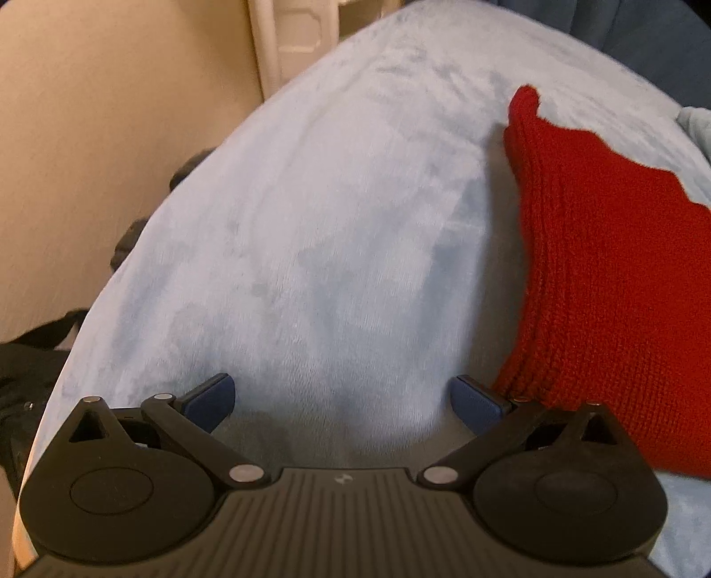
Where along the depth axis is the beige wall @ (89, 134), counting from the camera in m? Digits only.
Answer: 0.405
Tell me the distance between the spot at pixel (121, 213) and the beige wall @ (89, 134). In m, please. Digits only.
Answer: 0.203
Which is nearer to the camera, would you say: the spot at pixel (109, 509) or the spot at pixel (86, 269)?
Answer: spot at pixel (109, 509)
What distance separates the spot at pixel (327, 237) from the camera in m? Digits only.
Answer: 0.192
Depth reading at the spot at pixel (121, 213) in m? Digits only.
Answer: 0.569
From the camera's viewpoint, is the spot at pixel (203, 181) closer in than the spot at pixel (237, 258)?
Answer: Nope.
